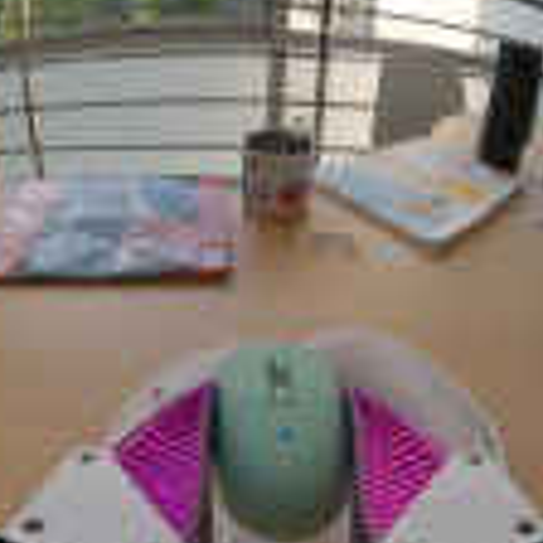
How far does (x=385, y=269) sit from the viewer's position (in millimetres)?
391

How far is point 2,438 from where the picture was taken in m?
0.223

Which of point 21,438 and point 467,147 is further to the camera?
point 467,147

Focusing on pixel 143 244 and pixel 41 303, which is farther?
pixel 143 244

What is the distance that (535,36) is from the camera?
65.01 inches

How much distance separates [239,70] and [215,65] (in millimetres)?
105

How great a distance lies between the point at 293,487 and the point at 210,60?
1773 mm

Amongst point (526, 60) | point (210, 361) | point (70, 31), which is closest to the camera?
point (210, 361)

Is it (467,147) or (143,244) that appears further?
(467,147)

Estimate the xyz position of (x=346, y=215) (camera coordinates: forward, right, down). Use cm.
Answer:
(46.4, 8.3, -6.1)

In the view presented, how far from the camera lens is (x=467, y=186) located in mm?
520

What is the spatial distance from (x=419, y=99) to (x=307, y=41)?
59.4 cm

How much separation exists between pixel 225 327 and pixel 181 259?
88mm

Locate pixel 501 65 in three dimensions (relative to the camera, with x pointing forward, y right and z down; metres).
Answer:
(0.536, 0.364, -0.315)

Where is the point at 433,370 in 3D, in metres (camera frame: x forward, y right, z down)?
(0.271, 0.110, 0.070)

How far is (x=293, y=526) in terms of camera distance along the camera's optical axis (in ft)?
0.388

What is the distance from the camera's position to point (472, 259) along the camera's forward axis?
1.343 ft

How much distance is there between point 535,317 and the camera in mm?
338

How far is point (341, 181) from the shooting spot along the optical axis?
1.663 feet

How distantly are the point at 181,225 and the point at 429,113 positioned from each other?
3.725ft

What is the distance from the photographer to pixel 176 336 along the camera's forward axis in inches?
12.35

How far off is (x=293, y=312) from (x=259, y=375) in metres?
0.199

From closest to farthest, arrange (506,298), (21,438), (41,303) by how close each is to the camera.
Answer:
(21,438) → (41,303) → (506,298)
